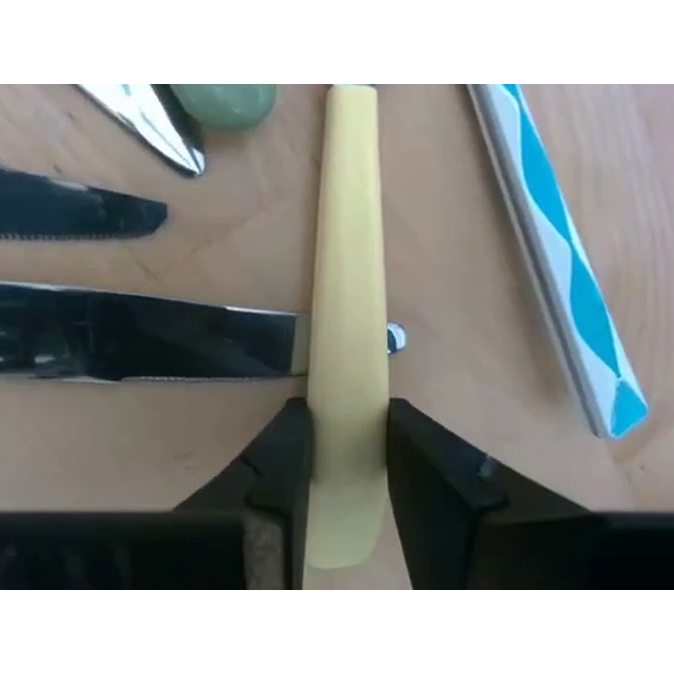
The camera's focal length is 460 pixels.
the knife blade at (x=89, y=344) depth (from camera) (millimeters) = 87
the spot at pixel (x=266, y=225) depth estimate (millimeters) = 95
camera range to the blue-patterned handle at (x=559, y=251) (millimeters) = 117
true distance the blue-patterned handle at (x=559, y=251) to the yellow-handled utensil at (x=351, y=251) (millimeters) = 58
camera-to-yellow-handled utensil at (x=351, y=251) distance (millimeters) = 93
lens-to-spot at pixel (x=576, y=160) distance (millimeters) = 120
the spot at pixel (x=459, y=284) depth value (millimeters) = 116
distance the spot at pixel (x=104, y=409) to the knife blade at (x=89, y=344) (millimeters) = 15
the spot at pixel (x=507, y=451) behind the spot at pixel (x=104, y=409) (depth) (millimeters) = 43
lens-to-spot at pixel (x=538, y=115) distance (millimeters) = 113
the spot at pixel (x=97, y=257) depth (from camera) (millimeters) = 84
